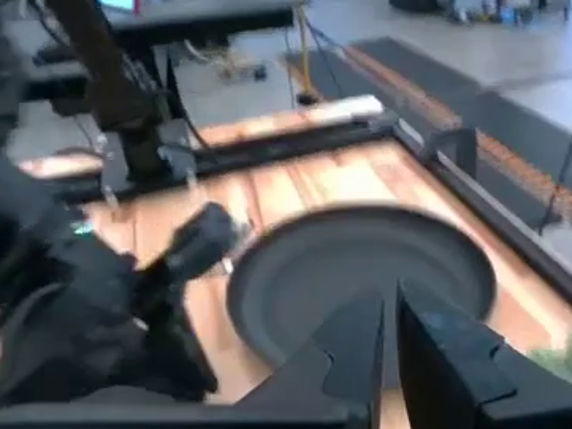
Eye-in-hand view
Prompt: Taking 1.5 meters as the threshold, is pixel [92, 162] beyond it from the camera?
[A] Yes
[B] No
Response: B

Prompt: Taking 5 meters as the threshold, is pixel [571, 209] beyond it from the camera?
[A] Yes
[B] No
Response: B

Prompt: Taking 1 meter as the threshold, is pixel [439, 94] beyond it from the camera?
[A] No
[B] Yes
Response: B

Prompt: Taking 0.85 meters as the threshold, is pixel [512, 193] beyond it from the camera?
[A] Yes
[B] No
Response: A

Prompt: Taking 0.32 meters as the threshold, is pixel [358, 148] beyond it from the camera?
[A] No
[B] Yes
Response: B

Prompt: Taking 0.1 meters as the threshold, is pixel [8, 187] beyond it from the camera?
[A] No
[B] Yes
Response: B

